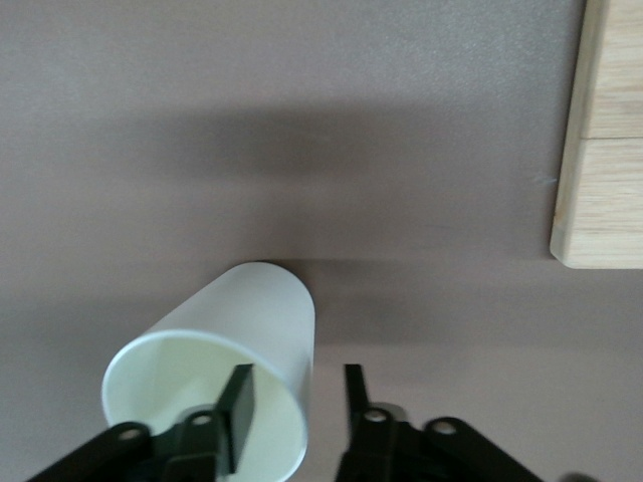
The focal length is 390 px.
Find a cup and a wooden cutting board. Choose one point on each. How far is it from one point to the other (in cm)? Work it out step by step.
Cup: pixel (253, 315), depth ~ 14.6 cm
Wooden cutting board: pixel (597, 233), depth ~ 16.6 cm
Offset in the image plane ~ 14.7 cm
Depth offset = 16.6 - 14.6 = 2.0 cm
Total distance = sqrt(offset in the image plane**2 + depth offset**2) = sqrt(14.7**2 + 2.0**2) = 14.8 cm
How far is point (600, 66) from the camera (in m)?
0.145
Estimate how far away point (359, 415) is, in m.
0.118
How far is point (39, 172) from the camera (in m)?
0.203
